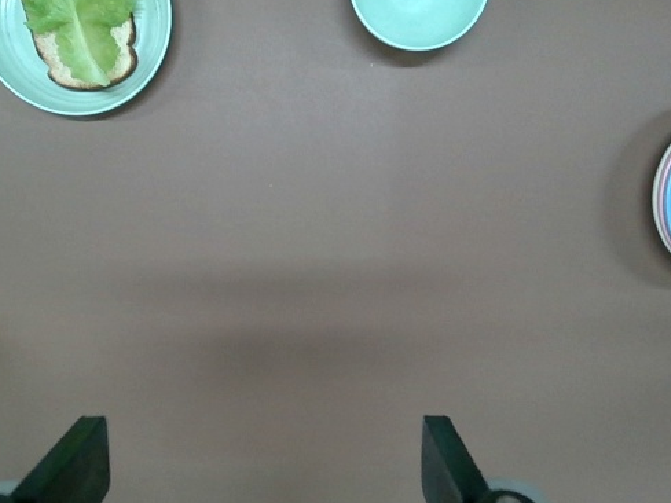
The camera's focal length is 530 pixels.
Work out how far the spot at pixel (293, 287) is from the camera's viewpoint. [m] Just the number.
0.582
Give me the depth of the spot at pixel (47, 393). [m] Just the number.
0.588
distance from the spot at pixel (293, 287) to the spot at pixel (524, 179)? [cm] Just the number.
27.3
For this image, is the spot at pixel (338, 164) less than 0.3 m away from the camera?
No
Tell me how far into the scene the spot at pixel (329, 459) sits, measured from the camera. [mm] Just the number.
619
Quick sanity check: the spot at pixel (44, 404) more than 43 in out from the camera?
No
